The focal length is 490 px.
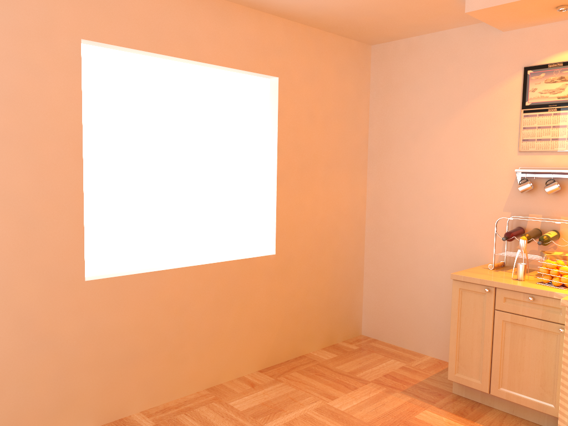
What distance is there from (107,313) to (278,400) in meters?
1.28

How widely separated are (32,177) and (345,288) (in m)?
2.81

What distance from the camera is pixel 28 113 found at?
256 cm

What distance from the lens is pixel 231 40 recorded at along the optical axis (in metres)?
3.41

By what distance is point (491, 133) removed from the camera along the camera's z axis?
3.72m

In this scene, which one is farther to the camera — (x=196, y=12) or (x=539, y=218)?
(x=539, y=218)

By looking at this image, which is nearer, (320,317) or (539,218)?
(539,218)

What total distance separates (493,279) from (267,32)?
7.67 ft

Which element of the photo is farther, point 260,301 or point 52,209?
point 260,301

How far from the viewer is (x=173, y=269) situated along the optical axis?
3233 mm

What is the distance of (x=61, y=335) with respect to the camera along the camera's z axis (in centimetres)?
276

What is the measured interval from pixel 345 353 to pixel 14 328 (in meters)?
2.61

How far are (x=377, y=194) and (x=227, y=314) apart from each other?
1.82 meters

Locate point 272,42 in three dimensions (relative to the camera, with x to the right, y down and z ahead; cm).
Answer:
(-9, -127, 366)

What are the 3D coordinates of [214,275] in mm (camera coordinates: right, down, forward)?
(-490, 443, 3461)

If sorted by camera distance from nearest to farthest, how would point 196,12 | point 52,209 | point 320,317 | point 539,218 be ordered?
1. point 52,209
2. point 196,12
3. point 539,218
4. point 320,317

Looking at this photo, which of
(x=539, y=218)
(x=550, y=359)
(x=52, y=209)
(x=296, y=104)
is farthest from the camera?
(x=296, y=104)

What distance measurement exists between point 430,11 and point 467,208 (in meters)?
1.51

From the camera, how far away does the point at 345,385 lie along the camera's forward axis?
11.8 ft

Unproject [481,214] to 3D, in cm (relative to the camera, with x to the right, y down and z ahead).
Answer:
(153, 2, 381)

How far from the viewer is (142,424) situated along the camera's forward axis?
9.80ft

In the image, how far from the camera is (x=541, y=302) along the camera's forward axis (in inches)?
116

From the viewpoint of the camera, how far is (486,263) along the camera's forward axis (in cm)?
379
